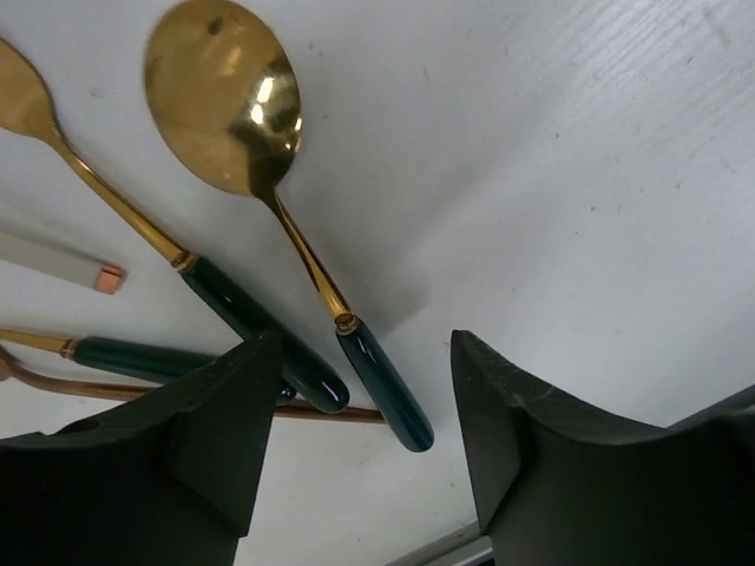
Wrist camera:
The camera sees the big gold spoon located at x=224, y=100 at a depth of 12.3 cm.
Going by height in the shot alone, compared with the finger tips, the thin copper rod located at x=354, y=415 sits lower.
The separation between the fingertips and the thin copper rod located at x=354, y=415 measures 6.4 cm.
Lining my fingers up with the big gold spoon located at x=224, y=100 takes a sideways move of 3.6 cm left.
